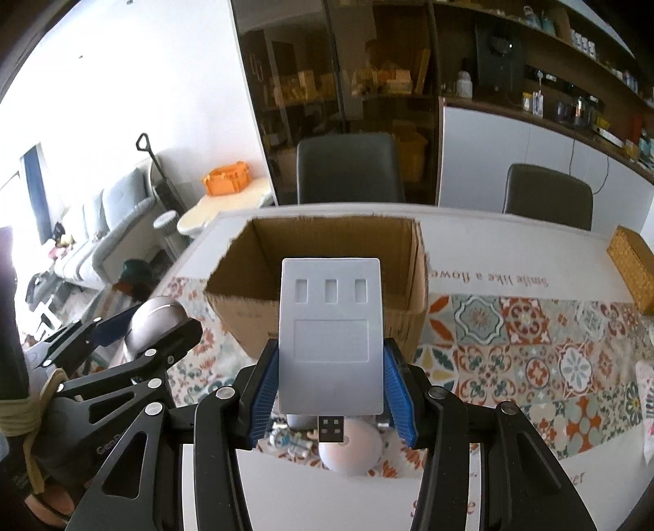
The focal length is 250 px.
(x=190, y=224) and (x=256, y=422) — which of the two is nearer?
(x=256, y=422)

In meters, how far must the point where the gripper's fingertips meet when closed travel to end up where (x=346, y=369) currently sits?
0.025

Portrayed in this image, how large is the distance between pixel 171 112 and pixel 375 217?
1.957m

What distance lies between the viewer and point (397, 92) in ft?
2.820

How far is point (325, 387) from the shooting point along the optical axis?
0.338ft

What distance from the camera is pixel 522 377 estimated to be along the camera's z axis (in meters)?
0.267

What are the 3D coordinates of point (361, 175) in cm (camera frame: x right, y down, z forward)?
(11.4, -39.0, 86.6)

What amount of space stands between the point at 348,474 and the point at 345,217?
0.320 metres

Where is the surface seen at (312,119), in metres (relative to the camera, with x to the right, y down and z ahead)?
(-0.088, -0.771, 1.018)

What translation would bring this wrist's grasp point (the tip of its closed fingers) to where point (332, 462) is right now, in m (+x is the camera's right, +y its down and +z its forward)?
(0.001, 0.159, 0.092)

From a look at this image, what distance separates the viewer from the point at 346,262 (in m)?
0.117

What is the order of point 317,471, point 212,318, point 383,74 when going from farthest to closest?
point 383,74 → point 212,318 → point 317,471

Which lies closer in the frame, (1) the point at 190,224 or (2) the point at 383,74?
(2) the point at 383,74

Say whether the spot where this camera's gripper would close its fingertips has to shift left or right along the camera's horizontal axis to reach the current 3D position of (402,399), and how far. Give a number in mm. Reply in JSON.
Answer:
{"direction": "right", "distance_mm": 22}

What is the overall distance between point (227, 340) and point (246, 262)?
145mm

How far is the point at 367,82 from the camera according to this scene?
34.73 inches

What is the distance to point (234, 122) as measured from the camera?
1.323 m

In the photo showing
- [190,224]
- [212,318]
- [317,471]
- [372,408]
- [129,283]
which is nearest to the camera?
[372,408]

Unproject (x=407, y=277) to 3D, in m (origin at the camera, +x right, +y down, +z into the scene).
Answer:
(0.113, -0.005, 0.363)

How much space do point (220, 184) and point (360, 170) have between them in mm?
1023

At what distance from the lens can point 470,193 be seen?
93.5 cm

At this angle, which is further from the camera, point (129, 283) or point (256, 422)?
point (129, 283)

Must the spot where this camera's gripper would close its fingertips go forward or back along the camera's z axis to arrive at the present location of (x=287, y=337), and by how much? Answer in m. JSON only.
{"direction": "back", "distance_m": 0.020}

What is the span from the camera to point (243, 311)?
0.250 meters

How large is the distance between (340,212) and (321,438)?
57.4 centimetres

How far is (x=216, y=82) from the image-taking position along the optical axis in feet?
3.650

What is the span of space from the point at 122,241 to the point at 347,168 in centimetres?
170.0
